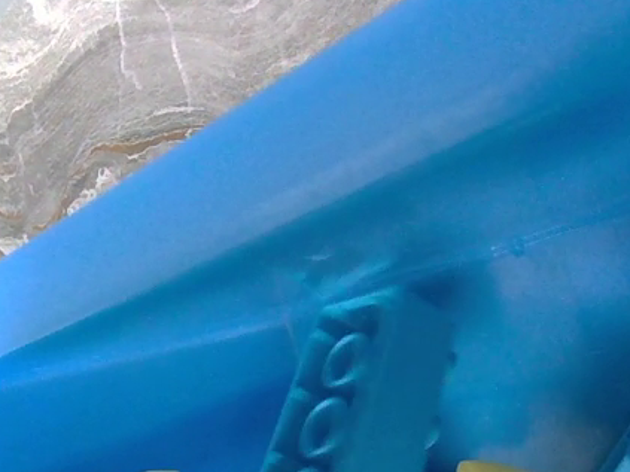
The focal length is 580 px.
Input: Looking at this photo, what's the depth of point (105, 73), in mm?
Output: 232 mm
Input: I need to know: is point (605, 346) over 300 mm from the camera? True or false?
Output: false
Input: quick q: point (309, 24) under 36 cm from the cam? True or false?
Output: true
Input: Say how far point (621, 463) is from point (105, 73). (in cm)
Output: 21.7 cm
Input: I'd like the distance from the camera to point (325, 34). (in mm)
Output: 175 mm
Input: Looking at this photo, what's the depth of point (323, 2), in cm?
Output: 17.5 cm
